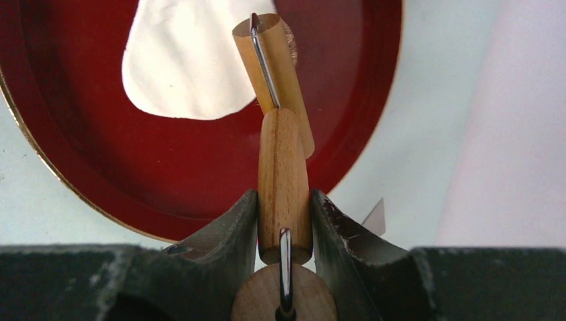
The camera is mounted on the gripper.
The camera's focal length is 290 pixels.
**depth from camera for point (x=320, y=210)**
11.2 cm

**How far does point (x=286, y=288) lie from the point of view of this shot?**
8.3 cm

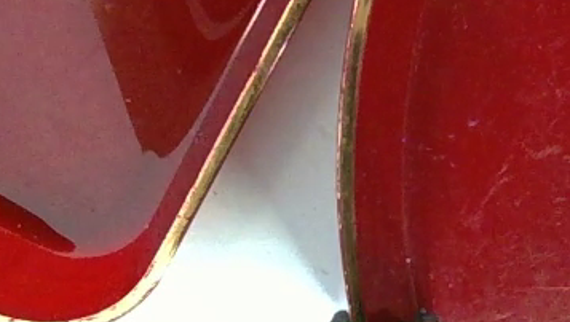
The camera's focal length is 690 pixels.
**depth from camera for point (x=125, y=59)**
14.5 cm

**How far does point (x=285, y=271) lie from the point of view of this shot?**
15.2 cm

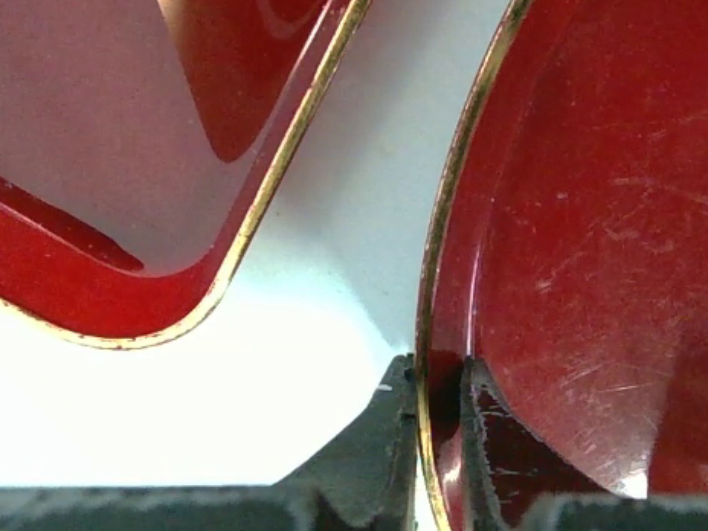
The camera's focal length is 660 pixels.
**depth from camera for point (x=614, y=151)**
11.9 cm

**How far does point (x=428, y=102) lie from the point of view of this shot?**
13.0 cm

